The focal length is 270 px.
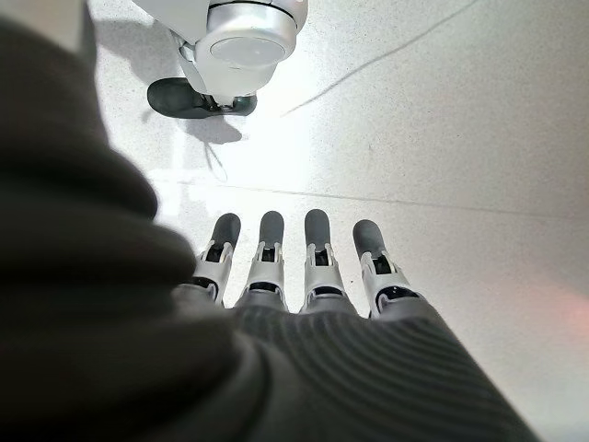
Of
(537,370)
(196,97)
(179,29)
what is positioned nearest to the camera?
(179,29)

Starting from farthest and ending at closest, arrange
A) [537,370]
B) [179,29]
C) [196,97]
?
1. [537,370]
2. [196,97]
3. [179,29]

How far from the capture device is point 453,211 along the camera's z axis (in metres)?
0.587

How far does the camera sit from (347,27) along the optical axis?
48.2 centimetres

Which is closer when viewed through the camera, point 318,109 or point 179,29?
point 179,29

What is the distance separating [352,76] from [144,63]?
364mm

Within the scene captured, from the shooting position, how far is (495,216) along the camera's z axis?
0.600 meters

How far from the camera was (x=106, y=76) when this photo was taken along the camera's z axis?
1.494ft

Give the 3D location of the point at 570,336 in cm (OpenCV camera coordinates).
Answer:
(81.5, 30.9, 72.0)

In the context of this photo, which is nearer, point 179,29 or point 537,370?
point 179,29

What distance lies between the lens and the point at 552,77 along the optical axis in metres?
0.542

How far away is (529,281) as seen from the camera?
25.75 inches

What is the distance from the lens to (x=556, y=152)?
0.580 metres

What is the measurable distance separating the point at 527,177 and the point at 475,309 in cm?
32.1

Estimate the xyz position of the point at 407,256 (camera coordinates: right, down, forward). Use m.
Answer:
(0.298, 0.073, 0.600)

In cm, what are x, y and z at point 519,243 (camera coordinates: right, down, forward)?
(57.0, 4.7, 62.4)

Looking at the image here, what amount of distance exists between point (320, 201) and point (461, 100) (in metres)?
0.335

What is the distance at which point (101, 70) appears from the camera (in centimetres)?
45.2

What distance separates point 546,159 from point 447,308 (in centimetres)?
38.6

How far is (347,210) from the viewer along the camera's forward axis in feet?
1.843

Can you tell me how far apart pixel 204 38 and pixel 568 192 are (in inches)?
32.72

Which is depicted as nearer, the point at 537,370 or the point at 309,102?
the point at 309,102

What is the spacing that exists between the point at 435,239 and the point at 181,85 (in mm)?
588
